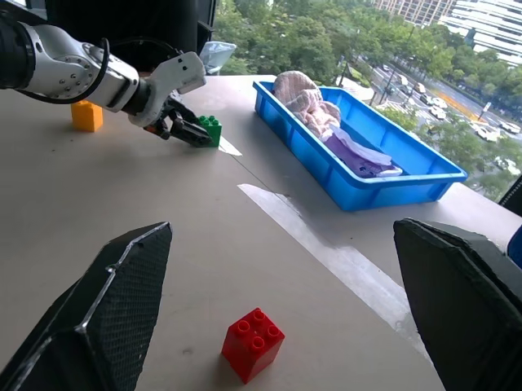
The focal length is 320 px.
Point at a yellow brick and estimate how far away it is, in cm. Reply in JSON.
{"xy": [86, 115], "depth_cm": 43.9}
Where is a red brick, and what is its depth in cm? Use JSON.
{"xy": [252, 343], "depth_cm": 21.7}
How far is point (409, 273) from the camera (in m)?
0.091
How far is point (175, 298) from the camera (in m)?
0.270
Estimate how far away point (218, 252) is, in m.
0.322
